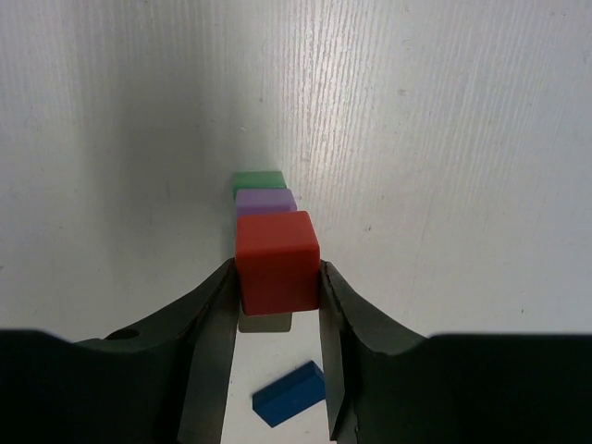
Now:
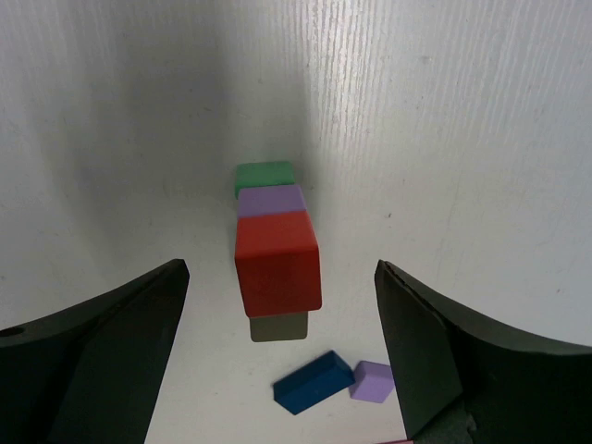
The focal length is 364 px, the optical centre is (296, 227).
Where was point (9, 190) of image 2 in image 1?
[24, 181]
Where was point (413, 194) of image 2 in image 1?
[391, 210]
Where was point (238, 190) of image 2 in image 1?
[236, 191]
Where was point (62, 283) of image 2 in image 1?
[58, 276]
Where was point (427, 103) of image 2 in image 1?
[404, 129]
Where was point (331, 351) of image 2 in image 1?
[311, 362]
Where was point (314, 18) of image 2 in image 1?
[310, 51]
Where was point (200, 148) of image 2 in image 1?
[203, 155]
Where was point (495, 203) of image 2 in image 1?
[463, 222]
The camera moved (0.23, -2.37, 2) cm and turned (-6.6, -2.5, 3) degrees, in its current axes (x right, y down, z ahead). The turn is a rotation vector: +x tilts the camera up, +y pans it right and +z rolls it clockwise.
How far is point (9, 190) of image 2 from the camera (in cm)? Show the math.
Match in image 1: (24, 181)
Lens distortion: small
With the camera's turn undone = (24, 181) rotated by (6.6, 2.5, -3) degrees = (40, 154)
Disparity in y = 154 - 190 = -36 px
Pixels from centre = 154 - 227 = -73 px
Depth = (focal length × move down - pixels from centre × move ahead) / disparity = (364 × (-2.37) - (-73) × 2) / (-36) = (-862.68 - (-146)) / (-36) = -716.68 / (-36) = 19.9 cm
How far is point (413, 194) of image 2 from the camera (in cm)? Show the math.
Match in image 1: (391, 210)
Lens distortion: small
With the camera's turn undone = (391, 210) rotated by (6.6, 2.5, -3) degrees = (407, 162)
Disparity in y = 162 - 194 = -32 px
Pixels from centre = 162 - 227 = -65 px
Depth = (focal length × move down - pixels from centre × move ahead) / disparity = (364 × (-2.37) - (-65) × 2) / (-32) = (-862.68 - (-130)) / (-32) = -732.68 / (-32) = 22.9 cm
